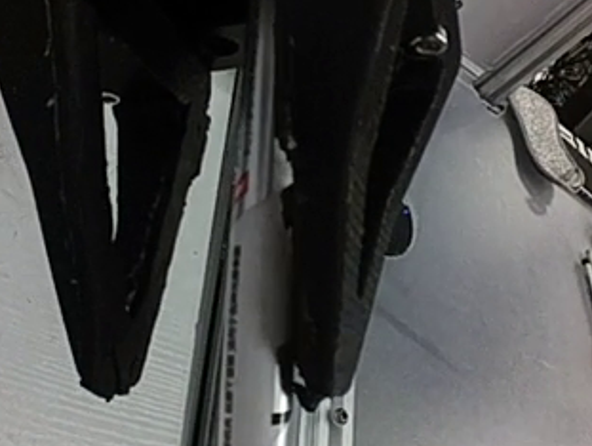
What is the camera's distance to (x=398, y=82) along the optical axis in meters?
0.12

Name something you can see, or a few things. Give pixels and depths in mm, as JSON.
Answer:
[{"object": "marker", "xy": [244, 328], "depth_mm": 88}]

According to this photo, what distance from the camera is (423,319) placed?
488mm

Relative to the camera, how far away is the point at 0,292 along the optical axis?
0.31 metres

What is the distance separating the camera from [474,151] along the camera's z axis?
670mm

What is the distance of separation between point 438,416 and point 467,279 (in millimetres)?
143

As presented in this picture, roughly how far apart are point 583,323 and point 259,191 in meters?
0.65

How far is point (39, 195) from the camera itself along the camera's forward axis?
3.67 inches

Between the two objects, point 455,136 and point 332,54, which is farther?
point 455,136

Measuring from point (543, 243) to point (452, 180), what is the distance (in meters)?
0.15

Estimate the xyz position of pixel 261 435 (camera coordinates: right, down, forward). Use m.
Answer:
(-0.004, 0.028, 0.084)

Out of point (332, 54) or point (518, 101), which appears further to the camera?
point (518, 101)

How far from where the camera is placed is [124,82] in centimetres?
12.5

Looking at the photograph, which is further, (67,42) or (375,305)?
(375,305)

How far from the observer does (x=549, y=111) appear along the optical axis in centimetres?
80.8

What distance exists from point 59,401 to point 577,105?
3.327 feet

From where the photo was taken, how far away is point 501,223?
63.1cm

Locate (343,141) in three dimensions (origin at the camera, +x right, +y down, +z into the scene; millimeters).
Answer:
(6, -10, 81)
